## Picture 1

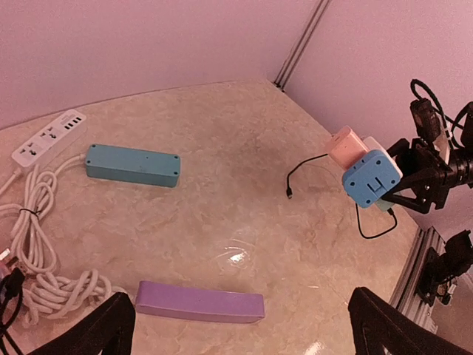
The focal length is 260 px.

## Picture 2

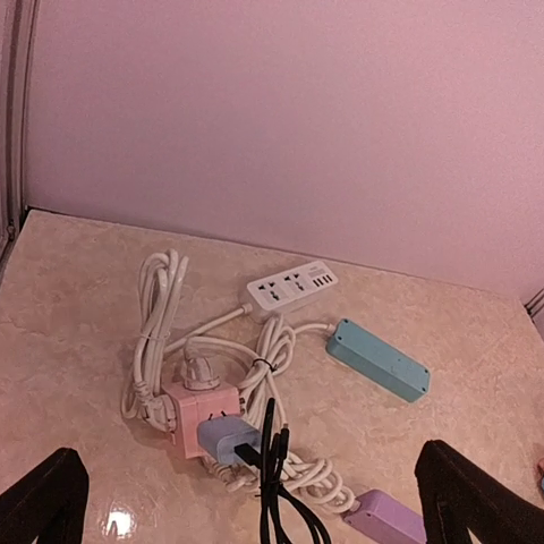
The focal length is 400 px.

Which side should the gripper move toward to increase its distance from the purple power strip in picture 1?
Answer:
Right.
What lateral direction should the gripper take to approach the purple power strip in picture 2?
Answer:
Right.
